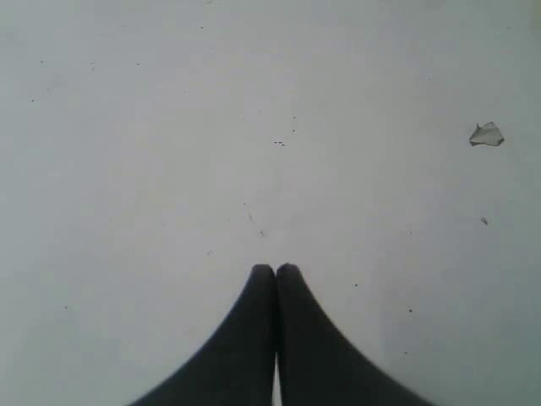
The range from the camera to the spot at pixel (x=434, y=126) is 29.2 centimeters.
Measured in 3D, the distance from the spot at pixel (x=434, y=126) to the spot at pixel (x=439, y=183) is 5.1 centimeters.
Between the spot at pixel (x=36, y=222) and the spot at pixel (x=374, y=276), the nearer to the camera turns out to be the spot at pixel (x=374, y=276).
